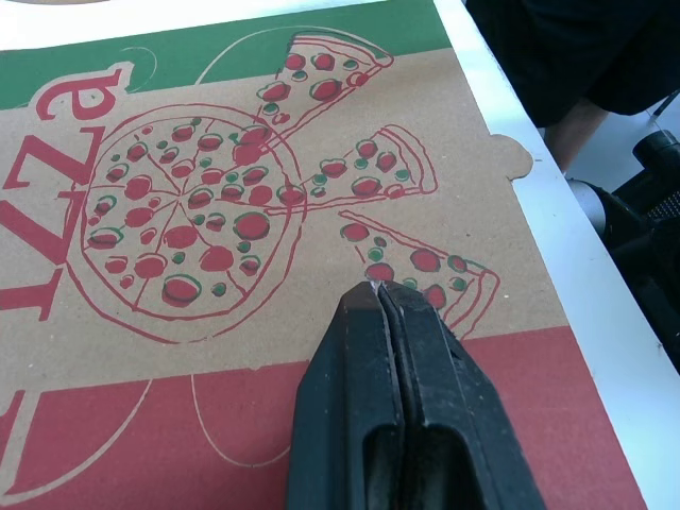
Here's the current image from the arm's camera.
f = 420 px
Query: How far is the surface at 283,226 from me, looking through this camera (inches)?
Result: Looks like 4.6 in.
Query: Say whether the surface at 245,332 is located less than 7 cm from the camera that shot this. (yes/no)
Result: no
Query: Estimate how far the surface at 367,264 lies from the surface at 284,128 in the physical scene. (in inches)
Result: I'd say 2.3 in.
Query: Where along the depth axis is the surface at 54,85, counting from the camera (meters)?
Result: Around 0.158 m.
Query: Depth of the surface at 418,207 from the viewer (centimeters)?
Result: 11.8 cm from the camera.
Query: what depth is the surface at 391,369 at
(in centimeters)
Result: I'd estimate 7.2 cm.
